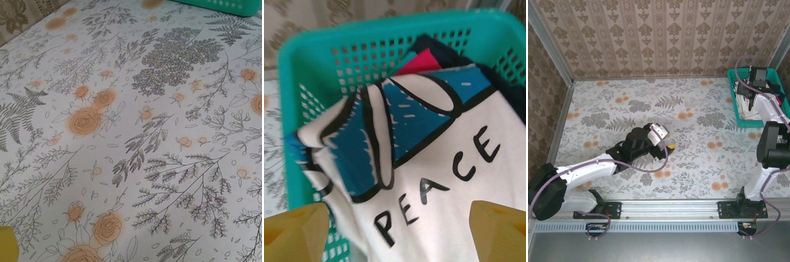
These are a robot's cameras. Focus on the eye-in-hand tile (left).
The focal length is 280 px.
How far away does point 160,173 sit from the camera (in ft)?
0.918

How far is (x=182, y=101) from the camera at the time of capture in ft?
1.098

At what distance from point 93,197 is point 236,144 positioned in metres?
0.158

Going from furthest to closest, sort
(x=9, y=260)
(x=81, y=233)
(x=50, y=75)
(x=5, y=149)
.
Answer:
(x=50, y=75) > (x=5, y=149) > (x=81, y=233) > (x=9, y=260)

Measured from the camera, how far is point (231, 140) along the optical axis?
0.286 meters

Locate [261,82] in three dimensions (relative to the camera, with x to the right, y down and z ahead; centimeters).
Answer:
(16.0, -6.0, 32.8)

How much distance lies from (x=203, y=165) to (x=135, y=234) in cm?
9.5

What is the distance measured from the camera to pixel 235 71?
0.348 meters

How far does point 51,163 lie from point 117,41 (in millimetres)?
232

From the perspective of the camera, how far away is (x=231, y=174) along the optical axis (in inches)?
10.32

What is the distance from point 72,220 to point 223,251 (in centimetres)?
14.2

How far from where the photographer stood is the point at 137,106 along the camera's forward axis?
34.5 cm

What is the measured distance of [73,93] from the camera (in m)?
0.387

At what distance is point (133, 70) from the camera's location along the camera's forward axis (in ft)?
1.280

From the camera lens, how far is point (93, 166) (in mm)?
303

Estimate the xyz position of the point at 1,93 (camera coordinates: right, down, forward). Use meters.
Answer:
(-0.192, -0.057, 0.421)

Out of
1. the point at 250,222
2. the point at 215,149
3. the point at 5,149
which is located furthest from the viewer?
the point at 5,149

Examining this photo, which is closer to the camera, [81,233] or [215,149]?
[81,233]

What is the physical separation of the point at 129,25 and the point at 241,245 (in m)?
0.380

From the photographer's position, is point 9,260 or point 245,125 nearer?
point 9,260

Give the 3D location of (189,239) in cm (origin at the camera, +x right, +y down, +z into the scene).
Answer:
(5.1, 9.4, 23.3)

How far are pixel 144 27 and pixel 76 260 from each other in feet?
1.184

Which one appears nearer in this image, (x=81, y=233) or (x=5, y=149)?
(x=81, y=233)
